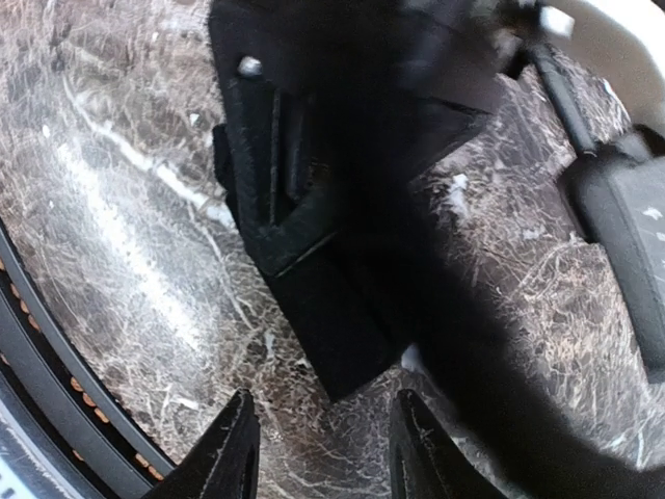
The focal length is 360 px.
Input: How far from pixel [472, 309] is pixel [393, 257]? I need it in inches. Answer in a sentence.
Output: The actual distance between pixel [393, 257] and pixel [472, 309] is close to 1.8 in.
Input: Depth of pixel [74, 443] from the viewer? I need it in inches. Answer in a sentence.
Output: The scene depth at pixel [74, 443] is 4.7 in.
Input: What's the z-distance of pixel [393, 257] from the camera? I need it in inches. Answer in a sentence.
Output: The distance between the lens and pixel [393, 257] is 5.6 in.
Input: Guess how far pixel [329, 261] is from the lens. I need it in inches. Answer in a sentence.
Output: From the viewpoint of this photo, pixel [329, 261] is 4.6 in away.
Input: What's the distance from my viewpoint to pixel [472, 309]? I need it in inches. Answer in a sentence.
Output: Along the camera's viewing axis, pixel [472, 309] is 5.8 in out.
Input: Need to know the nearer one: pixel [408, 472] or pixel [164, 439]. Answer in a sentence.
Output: Comparing pixel [408, 472] with pixel [164, 439], the nearer to the camera is pixel [408, 472].
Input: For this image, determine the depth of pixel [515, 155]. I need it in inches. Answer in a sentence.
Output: The depth of pixel [515, 155] is 6.0 in.
